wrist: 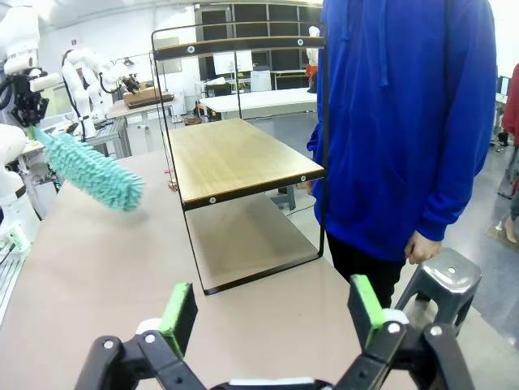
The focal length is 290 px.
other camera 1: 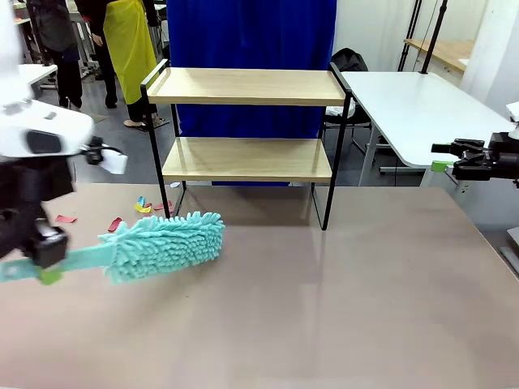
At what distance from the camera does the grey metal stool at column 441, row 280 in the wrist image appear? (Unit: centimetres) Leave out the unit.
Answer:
92.0
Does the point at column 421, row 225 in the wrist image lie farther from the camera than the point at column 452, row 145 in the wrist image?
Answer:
yes
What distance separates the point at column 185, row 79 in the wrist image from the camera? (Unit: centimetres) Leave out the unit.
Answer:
605.7
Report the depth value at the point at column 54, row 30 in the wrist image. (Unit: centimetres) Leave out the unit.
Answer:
426.9
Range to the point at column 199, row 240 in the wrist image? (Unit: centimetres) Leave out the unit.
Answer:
55.8
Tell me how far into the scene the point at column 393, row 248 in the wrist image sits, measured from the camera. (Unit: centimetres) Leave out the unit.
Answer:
54.6
